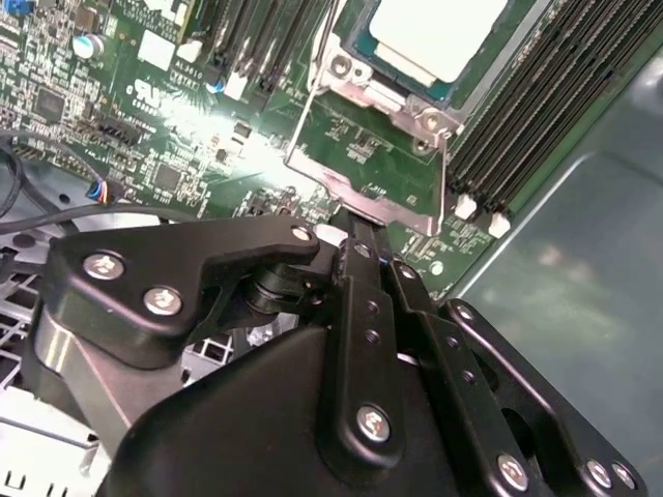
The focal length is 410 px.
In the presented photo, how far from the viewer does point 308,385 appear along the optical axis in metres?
0.072

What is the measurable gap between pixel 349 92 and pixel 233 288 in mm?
113

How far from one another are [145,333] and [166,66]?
153 mm

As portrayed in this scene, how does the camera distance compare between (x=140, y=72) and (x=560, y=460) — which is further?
(x=140, y=72)

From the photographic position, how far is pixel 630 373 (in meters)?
0.128

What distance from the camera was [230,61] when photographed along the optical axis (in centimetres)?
16.8

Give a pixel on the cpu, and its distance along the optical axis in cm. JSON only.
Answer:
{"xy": [434, 36], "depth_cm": 16.4}

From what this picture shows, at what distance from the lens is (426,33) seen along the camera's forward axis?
0.535 ft

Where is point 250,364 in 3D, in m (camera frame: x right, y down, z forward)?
(-0.014, 0.021, 0.071)

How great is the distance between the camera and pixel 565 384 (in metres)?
0.147

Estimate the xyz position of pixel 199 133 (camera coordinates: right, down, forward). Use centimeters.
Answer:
(-6.1, -5.3, 19.2)

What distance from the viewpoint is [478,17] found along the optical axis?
0.160 metres

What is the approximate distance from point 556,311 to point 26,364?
0.569 ft

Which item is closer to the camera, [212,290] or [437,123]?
[212,290]

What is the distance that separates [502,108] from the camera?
184 mm

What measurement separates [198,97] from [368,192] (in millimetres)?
91

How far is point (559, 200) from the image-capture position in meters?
0.191

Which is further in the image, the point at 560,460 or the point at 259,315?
the point at 259,315
